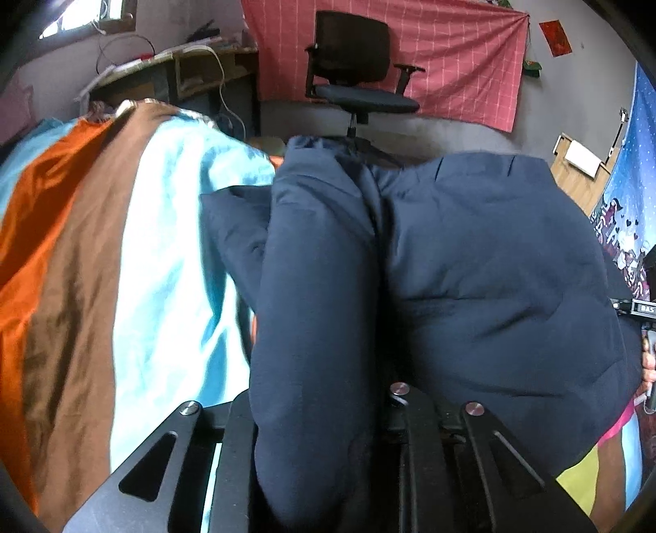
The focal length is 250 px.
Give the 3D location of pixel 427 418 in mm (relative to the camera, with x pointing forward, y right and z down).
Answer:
(64, 30, 43)

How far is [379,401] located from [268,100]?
1.835 metres

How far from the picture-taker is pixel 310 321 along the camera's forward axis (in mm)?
78

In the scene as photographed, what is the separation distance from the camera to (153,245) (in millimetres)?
229

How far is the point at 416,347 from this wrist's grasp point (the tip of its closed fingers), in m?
0.052

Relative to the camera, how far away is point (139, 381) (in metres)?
0.184

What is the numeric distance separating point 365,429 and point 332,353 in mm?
25

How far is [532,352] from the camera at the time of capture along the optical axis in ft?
0.374

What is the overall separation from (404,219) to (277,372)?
132 millimetres

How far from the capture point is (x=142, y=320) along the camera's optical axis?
0.206 meters

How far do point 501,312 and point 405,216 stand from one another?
0.296 ft

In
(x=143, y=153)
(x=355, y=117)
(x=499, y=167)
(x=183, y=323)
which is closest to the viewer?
(x=499, y=167)

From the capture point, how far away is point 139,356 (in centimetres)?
19.4

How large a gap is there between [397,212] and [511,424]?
0.533 ft

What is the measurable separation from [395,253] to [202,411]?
135mm

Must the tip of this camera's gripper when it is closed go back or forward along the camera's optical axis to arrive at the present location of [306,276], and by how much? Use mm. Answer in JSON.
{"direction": "back", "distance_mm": 44}

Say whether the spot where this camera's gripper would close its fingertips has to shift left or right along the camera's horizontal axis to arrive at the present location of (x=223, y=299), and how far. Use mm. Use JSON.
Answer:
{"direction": "left", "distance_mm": 99}

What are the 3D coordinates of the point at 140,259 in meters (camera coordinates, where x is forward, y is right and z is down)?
(0.225, -0.213, -0.019)

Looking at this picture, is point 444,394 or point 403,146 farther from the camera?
point 403,146

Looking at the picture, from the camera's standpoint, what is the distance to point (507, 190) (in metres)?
0.151

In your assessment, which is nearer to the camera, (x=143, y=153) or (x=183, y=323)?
(x=183, y=323)

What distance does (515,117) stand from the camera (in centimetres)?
126.4

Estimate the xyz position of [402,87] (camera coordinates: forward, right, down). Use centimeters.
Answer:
(108.9, 41.5, -107.3)

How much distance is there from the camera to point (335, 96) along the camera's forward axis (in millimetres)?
901

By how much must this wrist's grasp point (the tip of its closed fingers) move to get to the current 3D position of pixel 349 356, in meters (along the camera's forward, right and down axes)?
(-0.056, 0.007, -0.010)

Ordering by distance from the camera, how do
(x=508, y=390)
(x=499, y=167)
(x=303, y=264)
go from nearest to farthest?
(x=303, y=264) → (x=508, y=390) → (x=499, y=167)

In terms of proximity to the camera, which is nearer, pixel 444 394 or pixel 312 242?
pixel 312 242
